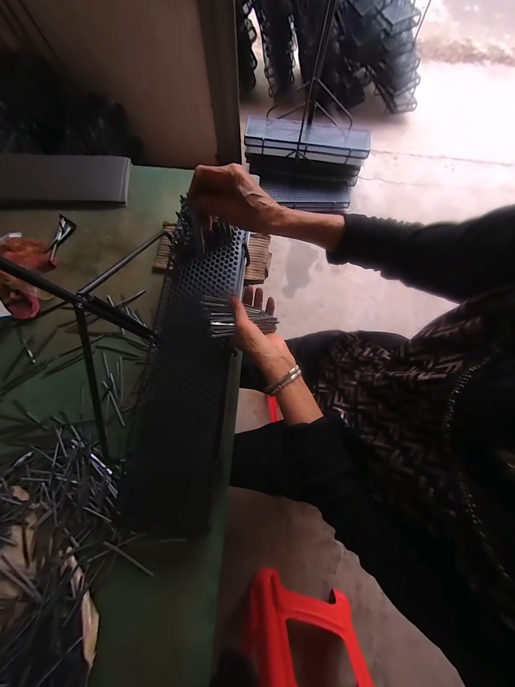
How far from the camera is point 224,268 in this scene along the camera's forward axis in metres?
0.432

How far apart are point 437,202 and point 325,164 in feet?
2.531

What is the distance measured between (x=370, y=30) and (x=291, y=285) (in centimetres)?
130.6

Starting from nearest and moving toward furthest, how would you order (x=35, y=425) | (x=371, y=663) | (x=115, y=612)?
(x=115, y=612) < (x=35, y=425) < (x=371, y=663)

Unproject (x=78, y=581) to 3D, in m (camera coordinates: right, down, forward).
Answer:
(-0.295, 0.392, 0.367)

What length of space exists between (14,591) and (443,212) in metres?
2.176

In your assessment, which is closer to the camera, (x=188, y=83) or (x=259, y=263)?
(x=259, y=263)

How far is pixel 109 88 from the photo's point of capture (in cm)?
106.9

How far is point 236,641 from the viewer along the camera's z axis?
0.708 meters

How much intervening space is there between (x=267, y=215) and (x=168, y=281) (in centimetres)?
22.5

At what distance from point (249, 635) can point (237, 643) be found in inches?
1.75

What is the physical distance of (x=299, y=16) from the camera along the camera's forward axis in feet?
4.436

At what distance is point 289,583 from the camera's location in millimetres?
832

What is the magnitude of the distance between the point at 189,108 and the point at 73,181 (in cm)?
103.1

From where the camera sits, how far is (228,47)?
976 millimetres

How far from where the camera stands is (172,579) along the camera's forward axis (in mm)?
383

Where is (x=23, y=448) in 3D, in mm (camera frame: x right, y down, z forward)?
(-448, 200, 425)

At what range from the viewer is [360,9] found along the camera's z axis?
3.450ft

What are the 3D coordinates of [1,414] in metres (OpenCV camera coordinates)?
(-0.513, 0.141, 0.445)

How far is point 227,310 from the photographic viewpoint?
0.374m

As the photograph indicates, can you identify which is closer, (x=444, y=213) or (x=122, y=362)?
(x=122, y=362)

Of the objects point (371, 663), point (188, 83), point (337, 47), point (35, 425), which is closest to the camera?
point (35, 425)
